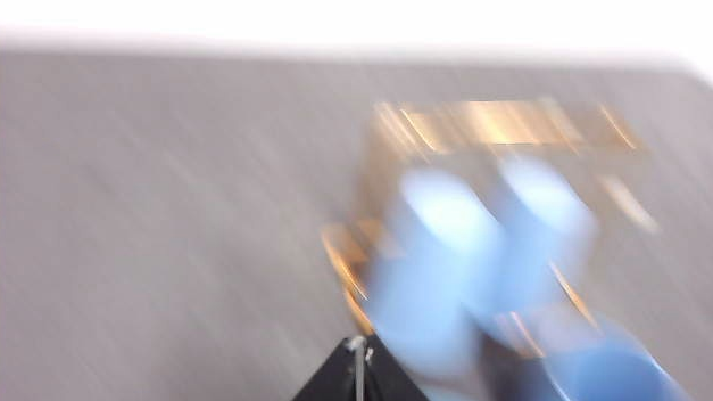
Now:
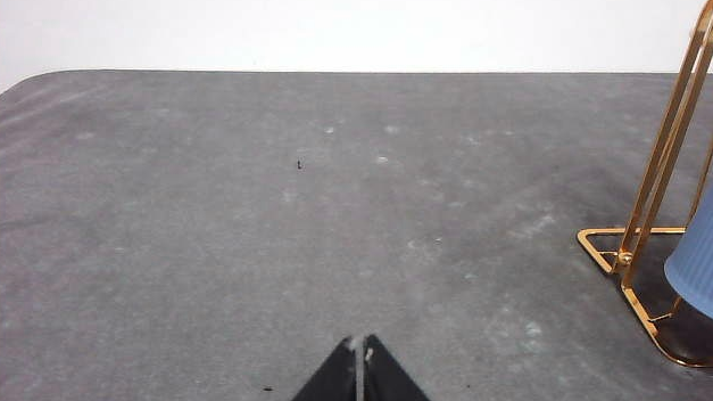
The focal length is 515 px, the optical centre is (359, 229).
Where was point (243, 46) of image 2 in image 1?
[30, 18]
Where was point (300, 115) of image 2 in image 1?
[98, 112]
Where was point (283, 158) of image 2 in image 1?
[82, 174]
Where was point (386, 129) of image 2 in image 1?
[185, 131]
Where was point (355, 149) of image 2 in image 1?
[154, 159]
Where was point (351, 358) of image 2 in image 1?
on the gripper
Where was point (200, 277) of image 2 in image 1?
[11, 324]
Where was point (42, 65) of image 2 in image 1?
out of view
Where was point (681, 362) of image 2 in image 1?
hidden
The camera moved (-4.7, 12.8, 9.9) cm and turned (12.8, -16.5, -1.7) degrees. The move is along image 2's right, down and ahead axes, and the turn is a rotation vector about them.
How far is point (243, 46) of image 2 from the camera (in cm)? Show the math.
Same point in image 1: (30, 18)
Lens distortion: small
With the camera's turn undone = (30, 18) rotated by (-12.8, 16.5, 1.7) degrees = (227, 154)
Disparity in y = 154 − 46 = 108 px
Pixels from centre = 154 − 229 = -75 px
Depth = (focal length × move down − pixels from centre × move ahead) ÷ disparity = (515 × 12.8 − (-75) × 9.9) ÷ 108 = (6592 − (-742.5)) ÷ 108 = 7334.5 ÷ 108 = 67.9 cm
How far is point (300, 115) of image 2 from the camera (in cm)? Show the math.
Same point in image 1: (98, 112)
Lens distortion: small
With the camera's turn undone = (98, 112) rotated by (-12.8, 16.5, 1.7) degrees = (271, 230)
Disparity in y = 230 − 115 = 115 px
Pixels from centre = 230 − 229 = 1 px
Depth = (focal length × move down − pixels from centre × move ahead) ÷ disparity = (515 × 12.8 − 1 × 9.9) ÷ 115 = (6592 − 9.9) ÷ 115 = 6582.1 ÷ 115 = 57.2 cm
